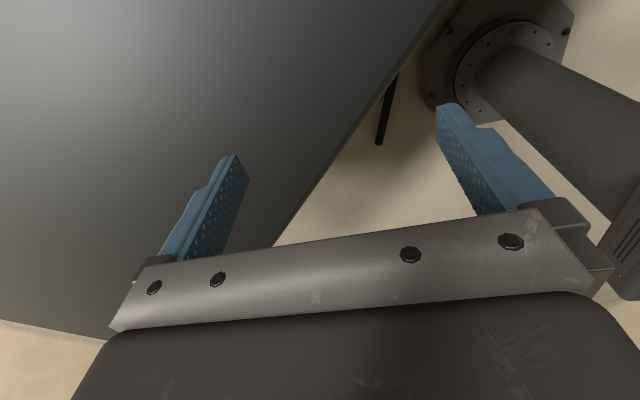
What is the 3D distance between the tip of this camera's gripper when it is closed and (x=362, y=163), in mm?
1166

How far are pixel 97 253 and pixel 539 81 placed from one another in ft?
3.200

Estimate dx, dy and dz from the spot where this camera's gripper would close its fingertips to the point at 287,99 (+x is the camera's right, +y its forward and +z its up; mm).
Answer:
(-35, 80, 57)

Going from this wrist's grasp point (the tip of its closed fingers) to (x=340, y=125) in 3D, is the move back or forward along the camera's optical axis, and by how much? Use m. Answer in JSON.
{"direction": "forward", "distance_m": 0.094}

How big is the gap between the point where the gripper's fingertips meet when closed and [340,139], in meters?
0.108

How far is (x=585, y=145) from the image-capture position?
50.4 centimetres

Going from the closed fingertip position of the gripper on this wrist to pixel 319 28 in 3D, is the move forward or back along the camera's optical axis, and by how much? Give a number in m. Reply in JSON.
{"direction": "forward", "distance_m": 0.043}

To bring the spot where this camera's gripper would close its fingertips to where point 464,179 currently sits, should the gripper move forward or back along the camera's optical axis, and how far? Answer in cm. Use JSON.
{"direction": "back", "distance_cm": 4.2}

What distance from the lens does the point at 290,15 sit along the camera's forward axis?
190mm

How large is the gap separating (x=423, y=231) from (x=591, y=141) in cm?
65.5

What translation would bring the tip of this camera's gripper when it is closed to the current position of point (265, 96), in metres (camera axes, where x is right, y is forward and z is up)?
(-0.054, 0.079, 0.059)

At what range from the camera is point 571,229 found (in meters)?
0.068

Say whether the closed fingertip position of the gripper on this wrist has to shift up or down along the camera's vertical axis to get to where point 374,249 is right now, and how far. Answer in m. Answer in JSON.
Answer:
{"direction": "down", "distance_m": 0.042}

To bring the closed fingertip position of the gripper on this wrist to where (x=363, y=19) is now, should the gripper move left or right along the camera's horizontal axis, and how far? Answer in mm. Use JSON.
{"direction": "right", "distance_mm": 24}

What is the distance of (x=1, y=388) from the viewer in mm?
2594

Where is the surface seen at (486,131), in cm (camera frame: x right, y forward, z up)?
(6.6, 10.6, 2.7)

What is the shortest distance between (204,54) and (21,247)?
0.444 meters

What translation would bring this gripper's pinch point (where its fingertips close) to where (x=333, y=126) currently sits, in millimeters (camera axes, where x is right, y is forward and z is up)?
(6, 95, 38)

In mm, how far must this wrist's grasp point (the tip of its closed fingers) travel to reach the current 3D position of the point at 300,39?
105

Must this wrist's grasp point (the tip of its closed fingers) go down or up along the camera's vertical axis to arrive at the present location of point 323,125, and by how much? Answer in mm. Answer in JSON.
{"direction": "up", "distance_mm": 39}
